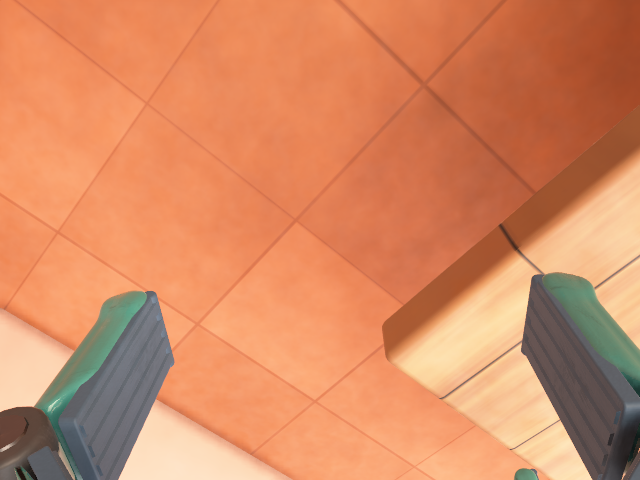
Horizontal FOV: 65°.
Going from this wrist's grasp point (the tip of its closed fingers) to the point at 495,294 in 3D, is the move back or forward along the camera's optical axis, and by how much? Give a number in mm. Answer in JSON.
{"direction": "forward", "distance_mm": 228}

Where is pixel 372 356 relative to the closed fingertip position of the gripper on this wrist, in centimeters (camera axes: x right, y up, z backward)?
(13.3, -28.8, -118.4)

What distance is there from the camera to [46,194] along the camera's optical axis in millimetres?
1128

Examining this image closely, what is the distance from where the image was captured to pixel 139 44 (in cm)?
97.2

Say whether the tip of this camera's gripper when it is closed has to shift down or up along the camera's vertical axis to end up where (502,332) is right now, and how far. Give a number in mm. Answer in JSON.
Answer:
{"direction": "down", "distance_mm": 49}

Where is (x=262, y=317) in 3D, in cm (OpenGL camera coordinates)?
(-14.7, -19.8, -127.0)

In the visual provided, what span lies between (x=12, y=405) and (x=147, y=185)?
23.29 inches

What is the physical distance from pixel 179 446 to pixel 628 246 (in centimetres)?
130.8

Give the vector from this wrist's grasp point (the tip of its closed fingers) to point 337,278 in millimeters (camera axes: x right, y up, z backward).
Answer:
(37, -72, -1074)

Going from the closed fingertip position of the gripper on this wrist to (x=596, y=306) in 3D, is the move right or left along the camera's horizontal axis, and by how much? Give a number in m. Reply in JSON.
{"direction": "right", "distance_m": 0.056}

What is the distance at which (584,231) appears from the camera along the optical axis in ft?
1.106

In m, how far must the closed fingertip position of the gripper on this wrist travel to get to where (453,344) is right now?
0.276

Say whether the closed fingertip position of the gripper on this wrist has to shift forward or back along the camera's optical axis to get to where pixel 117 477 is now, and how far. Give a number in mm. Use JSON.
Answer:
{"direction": "back", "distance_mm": 28}

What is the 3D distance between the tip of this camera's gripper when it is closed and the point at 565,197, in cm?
26.8

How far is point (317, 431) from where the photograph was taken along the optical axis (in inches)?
57.34

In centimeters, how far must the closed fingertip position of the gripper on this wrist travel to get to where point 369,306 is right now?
112.5

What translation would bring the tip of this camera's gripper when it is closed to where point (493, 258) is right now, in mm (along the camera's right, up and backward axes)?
(121, 8, -229)

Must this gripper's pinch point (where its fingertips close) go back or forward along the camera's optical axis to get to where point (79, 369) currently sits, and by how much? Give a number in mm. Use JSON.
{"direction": "back", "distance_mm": 30}

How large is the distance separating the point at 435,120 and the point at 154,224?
670 millimetres

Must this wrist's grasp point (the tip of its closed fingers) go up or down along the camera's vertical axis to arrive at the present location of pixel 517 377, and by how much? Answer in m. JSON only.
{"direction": "down", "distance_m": 0.089}
